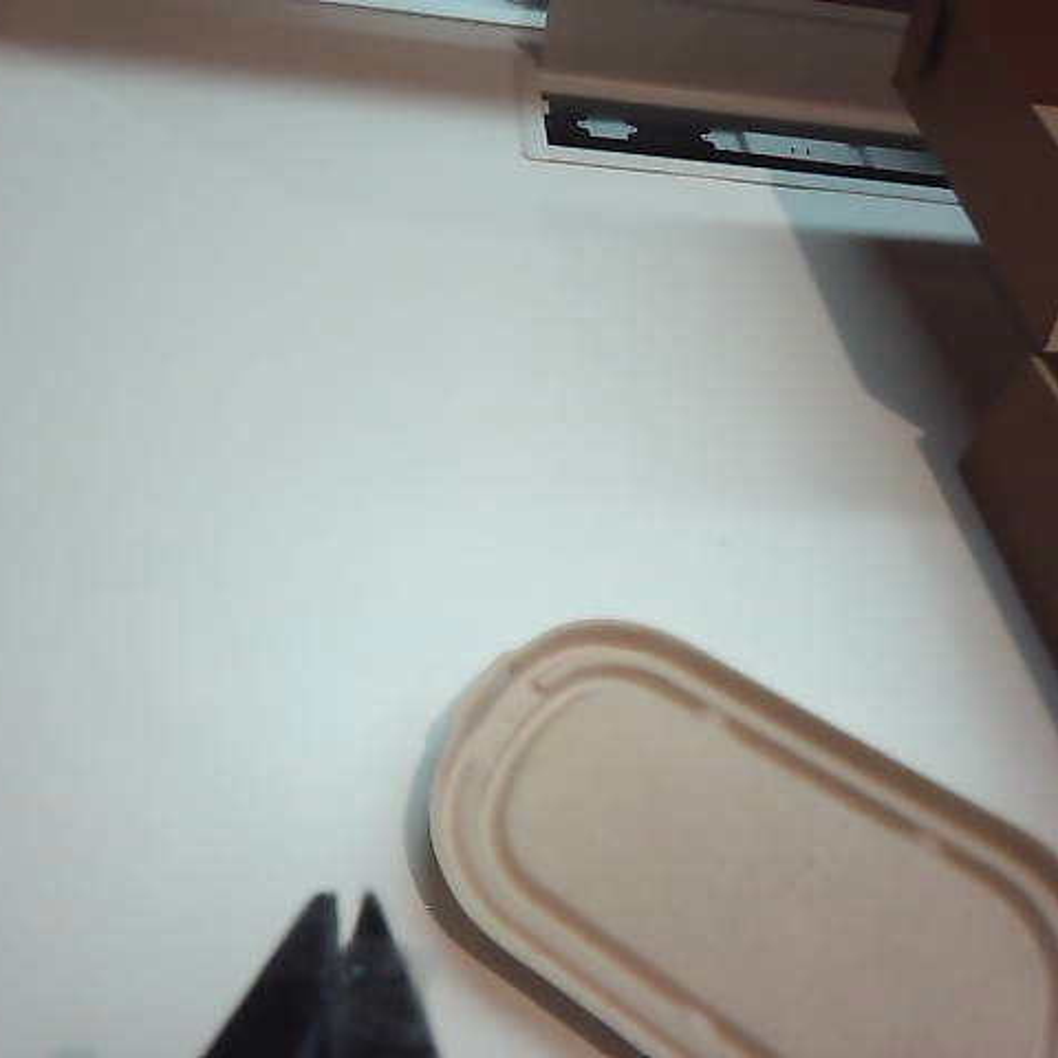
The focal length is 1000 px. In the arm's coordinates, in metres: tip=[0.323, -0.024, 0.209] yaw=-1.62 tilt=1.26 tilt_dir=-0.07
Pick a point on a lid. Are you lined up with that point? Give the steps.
Lid: at (757, 847)
Spot straight below the gripper: below the image
Offset right in the image ~ 0.117 m
Offset up in the image ~ 0.100 m
Image right, in the arm's axes = (cos(yaw), sin(yaw)) = (cos(-1.62), sin(-1.62)) = (-0.049, -0.999)
Image up, in the arm's axes = (-sin(yaw), cos(yaw)) = (0.999, -0.049)
Move = offset right * image right + offset up * image up = 0.117 * (-0.049, -0.999) + 0.100 * (0.999, -0.049) = (0.094, -0.122) m
Target = tip + move = (0.323, -0.024) + (0.094, -0.122) = (0.417, -0.146) m
Distance to move = sqrt(0.094**2 + (-0.122)**2) = 0.154 m
Lined up (within 0.02 m)? 0.154 >= 0.02, so no
